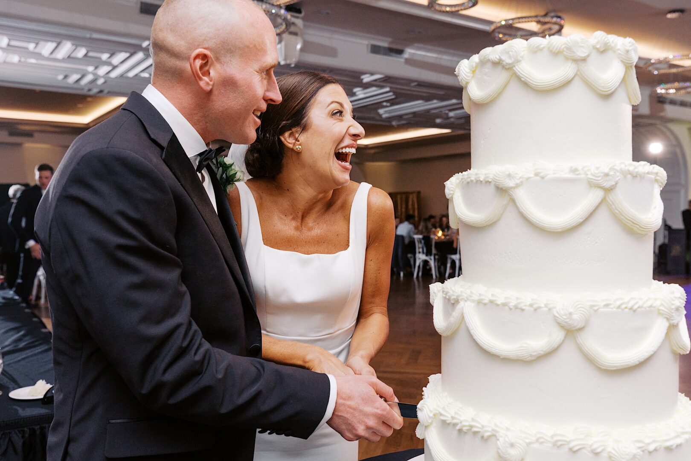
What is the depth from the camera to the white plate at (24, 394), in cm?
232.0
